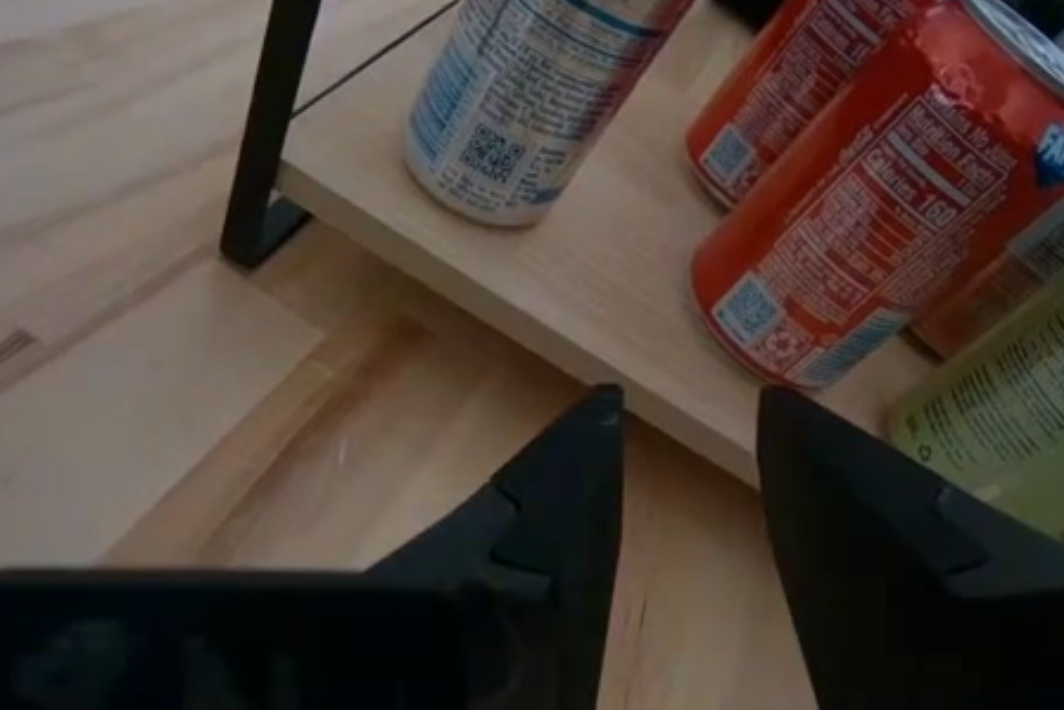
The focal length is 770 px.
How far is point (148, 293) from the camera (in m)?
0.213
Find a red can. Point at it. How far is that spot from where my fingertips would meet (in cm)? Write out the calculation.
Where the fingertips would meet: pixel (696, 424), depth ≈ 11.0 cm
Red can: pixel (944, 150), depth ≈ 19.6 cm
Forward = object depth - fingertip depth = 19.6 - 11.0 = 8.6 cm
Right of the fingertips ≈ 7.1 cm
Down from the fingertips ≈ -5.5 cm
Total distance = sqrt(forward^2 + right^2 + down^2) = sqrt(8.6^2 + 7.1^2 + (-5.5)^2) = 12.4 cm
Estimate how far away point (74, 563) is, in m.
0.163
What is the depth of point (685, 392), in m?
0.237
